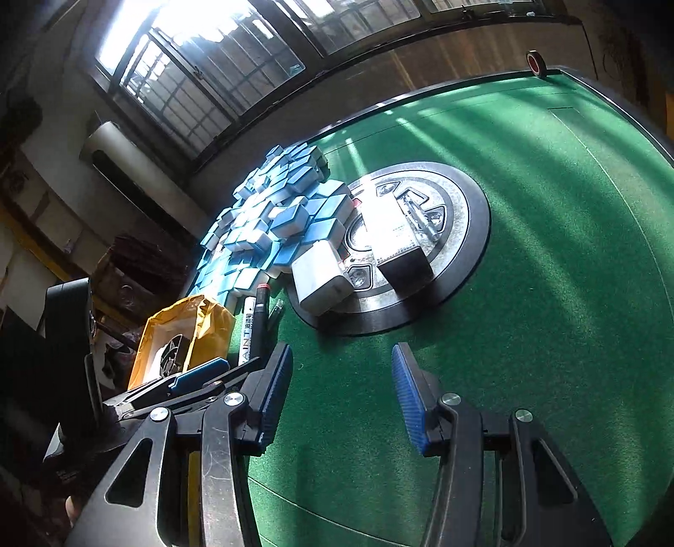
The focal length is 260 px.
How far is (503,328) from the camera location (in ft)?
0.459

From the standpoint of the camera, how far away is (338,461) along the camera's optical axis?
0.486 ft

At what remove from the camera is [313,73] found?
1007 mm

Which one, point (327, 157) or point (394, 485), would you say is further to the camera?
point (327, 157)

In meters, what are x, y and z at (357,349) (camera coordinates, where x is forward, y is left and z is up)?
(0.195, -0.015, -0.049)

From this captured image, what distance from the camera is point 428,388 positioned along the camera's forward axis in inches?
3.34

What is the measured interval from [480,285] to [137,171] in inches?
78.69

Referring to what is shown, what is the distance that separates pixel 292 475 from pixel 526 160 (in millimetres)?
360

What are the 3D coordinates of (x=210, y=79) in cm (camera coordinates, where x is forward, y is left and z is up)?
(112.7, 82.8, 133.7)

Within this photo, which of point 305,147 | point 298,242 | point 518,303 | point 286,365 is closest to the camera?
point 286,365

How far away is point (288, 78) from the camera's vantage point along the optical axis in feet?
3.810

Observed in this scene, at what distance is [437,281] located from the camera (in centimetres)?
18.7

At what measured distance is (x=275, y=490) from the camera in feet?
0.502

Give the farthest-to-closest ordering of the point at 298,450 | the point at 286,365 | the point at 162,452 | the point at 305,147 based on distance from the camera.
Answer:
the point at 305,147 → the point at 298,450 → the point at 286,365 → the point at 162,452

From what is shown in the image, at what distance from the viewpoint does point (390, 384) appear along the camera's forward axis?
0.164 meters

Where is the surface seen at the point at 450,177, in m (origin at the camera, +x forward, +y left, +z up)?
(0.241, -0.120, 0.114)

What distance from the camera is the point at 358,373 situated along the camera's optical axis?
18.2 centimetres

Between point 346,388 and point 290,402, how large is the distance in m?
0.054

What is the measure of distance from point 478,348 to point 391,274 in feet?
0.268

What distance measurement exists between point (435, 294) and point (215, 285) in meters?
0.317

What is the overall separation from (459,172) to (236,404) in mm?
282

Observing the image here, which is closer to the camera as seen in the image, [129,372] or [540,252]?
[540,252]
